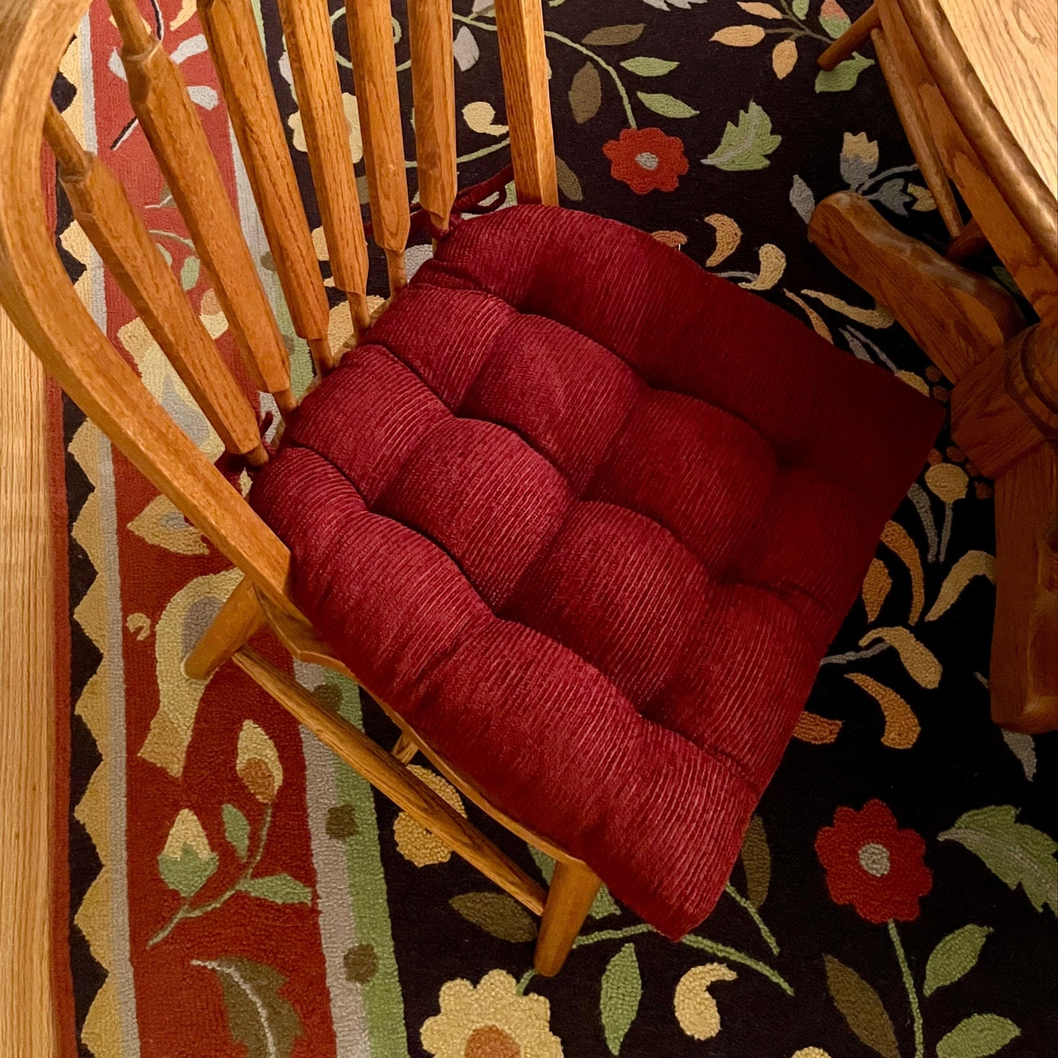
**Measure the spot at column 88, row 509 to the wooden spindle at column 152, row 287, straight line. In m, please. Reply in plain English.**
Somewhere around 0.535 m.

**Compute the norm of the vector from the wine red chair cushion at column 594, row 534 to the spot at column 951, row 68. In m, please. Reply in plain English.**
Just about 0.351 m.

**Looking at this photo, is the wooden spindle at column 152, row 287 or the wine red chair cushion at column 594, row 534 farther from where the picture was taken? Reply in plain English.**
That would be the wine red chair cushion.

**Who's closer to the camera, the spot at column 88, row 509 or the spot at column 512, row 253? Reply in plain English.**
The spot at column 512, row 253 is closest.

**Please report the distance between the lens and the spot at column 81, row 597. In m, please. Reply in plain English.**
1.158 m.

